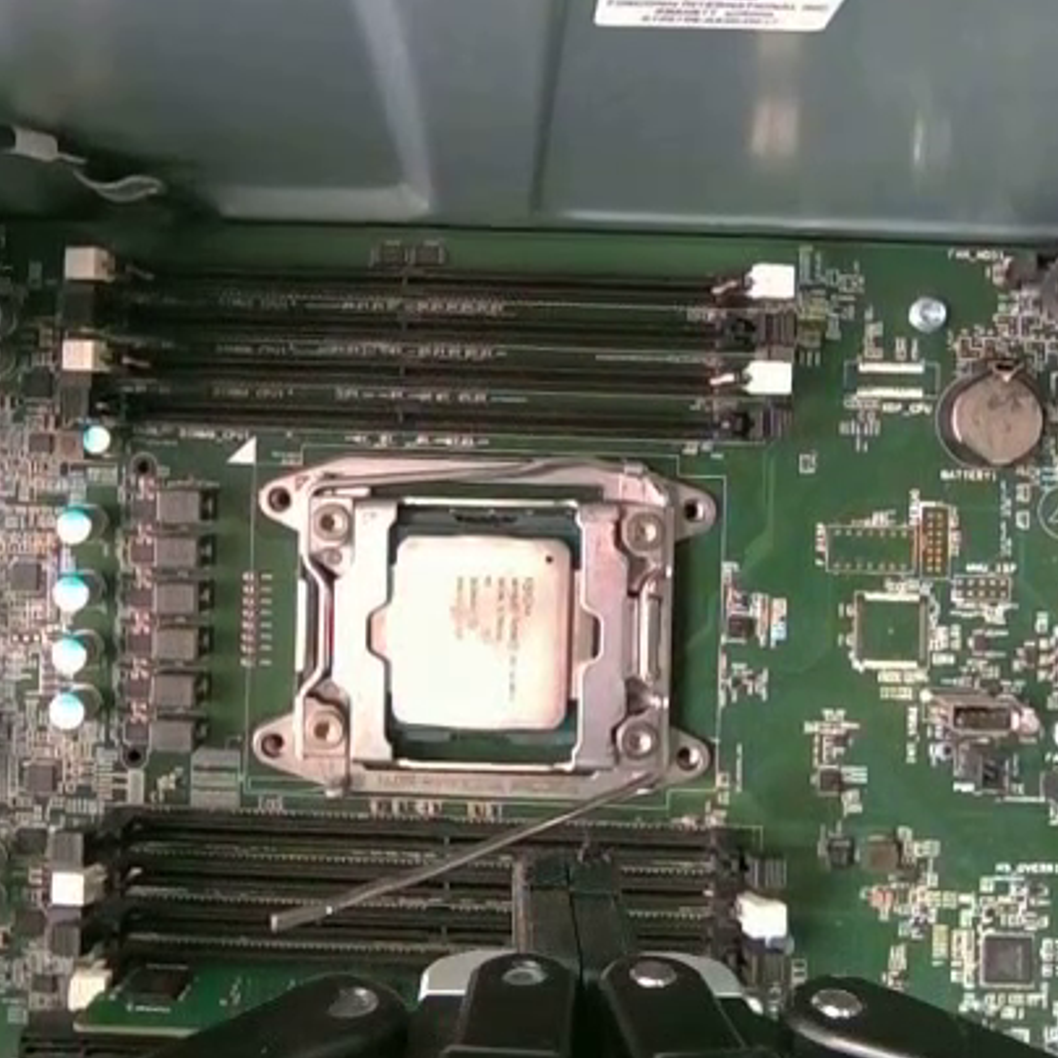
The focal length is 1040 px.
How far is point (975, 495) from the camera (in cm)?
23.5
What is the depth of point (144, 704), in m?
0.235
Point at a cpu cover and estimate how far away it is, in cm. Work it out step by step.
Location: (641, 638)
Edge pixels: (298, 624), (669, 633)
Size in the image = sqrt((669 - 298)^2 + (633 - 624)^2) = 371 px
Real size ≈ 8.3 cm
Depth = focal length * real size / size in the image = 1040 * 8.3 / 371 = 23.3 cm
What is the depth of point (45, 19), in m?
0.141
